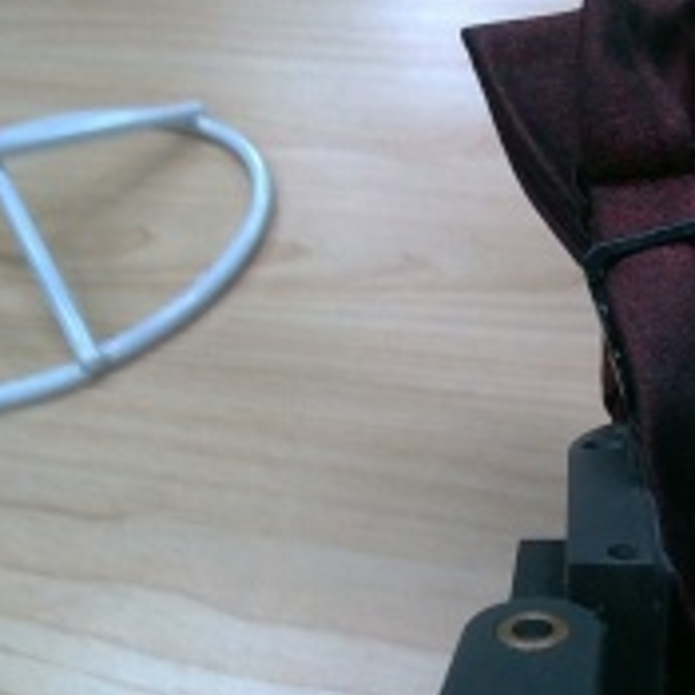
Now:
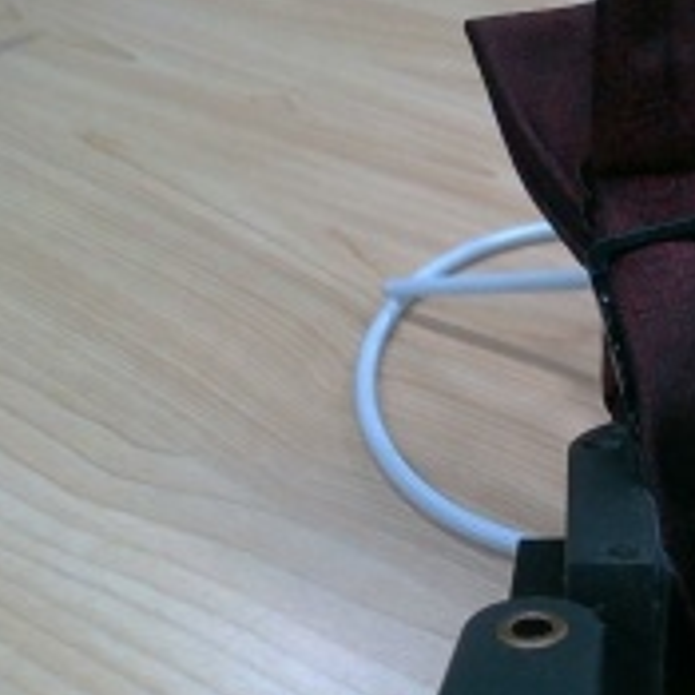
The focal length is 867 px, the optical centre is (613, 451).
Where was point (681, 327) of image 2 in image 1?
moved
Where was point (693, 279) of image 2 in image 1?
moved
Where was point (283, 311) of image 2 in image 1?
out of view
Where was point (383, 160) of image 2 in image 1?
out of view
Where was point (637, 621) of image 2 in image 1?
on the gripper
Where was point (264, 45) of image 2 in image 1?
out of view
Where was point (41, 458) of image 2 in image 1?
out of view
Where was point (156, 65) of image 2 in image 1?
out of view
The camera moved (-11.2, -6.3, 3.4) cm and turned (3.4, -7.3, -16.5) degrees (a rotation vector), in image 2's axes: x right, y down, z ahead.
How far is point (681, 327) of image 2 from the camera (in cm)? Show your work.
In image 1: it moved, so can't triangulate
Depth ≈ 9.0 cm
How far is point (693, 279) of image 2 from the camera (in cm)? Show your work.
In image 1: it moved, so can't triangulate
Depth ≈ 8.9 cm
